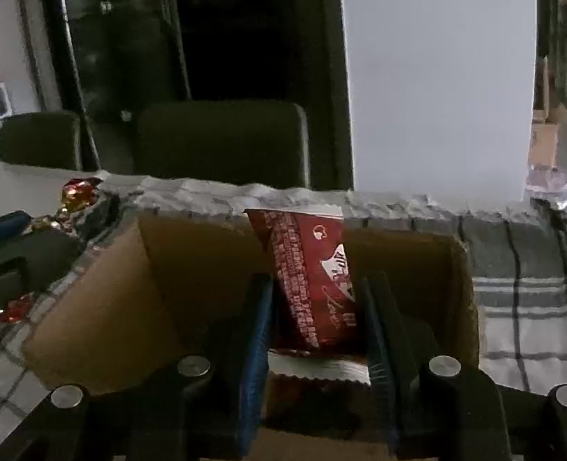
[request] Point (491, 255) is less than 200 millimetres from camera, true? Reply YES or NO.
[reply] NO
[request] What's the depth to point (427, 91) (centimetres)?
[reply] It's 120.5 centimetres away.
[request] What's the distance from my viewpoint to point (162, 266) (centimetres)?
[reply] Maybe 32.4 centimetres.
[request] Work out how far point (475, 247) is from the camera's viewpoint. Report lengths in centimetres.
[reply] It's roughly 46.0 centimetres from the lens.
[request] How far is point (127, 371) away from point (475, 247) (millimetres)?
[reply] Around 384 millimetres.
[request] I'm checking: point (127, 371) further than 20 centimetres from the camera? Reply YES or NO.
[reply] YES
